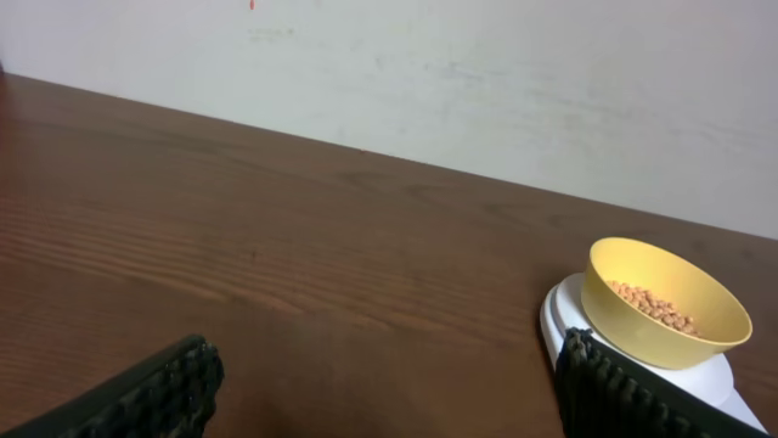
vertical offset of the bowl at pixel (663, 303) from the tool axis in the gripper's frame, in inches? down 5.7 in
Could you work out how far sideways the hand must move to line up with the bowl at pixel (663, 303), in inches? right 9.3 in
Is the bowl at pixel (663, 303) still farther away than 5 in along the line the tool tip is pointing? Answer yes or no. yes
